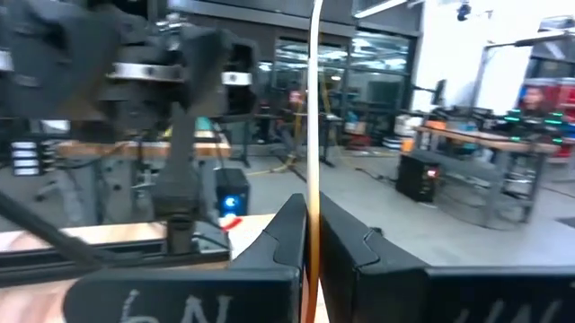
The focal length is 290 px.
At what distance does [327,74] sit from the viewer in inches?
192.65

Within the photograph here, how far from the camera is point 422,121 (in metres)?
3.788

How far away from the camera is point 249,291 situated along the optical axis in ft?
0.110

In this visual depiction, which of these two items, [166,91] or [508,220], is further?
[508,220]

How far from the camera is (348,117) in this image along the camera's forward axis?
5.081 m

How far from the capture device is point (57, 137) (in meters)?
1.454

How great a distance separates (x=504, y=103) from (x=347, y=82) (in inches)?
90.90

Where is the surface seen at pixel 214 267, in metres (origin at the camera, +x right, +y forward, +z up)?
(-0.130, 0.528, -0.198)

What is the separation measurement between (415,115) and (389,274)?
4670 mm

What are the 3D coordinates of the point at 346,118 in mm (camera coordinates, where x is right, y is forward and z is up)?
(1047, 5077, 691)

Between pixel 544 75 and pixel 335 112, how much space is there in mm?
2931

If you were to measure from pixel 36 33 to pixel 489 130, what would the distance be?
150.94 inches

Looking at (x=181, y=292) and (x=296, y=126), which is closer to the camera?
(x=181, y=292)

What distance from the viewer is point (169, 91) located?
0.205m

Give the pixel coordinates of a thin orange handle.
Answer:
(314,107)

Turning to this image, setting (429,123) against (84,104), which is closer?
(84,104)

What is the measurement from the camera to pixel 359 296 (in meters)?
0.061

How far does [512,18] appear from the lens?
4.006 m
